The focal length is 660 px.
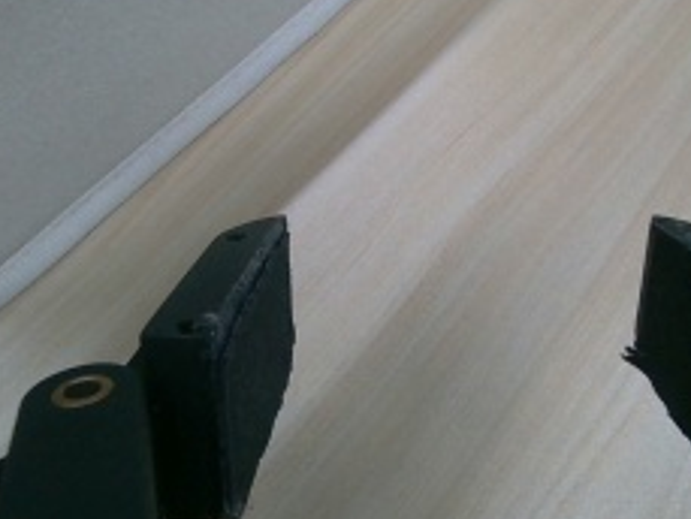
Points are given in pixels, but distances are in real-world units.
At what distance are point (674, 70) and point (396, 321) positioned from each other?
0.438 ft

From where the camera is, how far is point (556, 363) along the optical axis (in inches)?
6.97

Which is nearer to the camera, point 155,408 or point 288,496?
point 155,408

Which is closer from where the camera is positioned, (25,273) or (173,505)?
(173,505)

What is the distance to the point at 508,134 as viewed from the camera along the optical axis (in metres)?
0.20

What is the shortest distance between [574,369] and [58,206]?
5.64 inches

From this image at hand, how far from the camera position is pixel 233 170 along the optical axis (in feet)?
0.64

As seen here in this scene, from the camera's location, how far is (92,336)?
0.18 m

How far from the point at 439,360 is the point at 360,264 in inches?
1.36

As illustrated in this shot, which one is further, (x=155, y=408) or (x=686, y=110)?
(x=686, y=110)

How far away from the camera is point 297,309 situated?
0.18m

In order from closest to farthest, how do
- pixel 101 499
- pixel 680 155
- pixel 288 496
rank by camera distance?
pixel 101 499 → pixel 288 496 → pixel 680 155

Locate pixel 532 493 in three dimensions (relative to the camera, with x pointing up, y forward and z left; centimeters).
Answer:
(-5.9, 16.6, -4.8)

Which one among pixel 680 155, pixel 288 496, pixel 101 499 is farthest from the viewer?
pixel 680 155

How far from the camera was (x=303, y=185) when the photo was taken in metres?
0.20

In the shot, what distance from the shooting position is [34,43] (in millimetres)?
134

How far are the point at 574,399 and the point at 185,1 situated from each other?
14.3 centimetres

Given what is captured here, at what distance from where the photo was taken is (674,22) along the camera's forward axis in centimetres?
22.2

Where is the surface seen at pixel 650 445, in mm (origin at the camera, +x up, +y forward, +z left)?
(-50, 170, -81)

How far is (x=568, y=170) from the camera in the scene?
199 mm

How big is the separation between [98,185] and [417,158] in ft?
0.30

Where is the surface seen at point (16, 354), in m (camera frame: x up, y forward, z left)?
(-0.024, 0.175, 0.082)
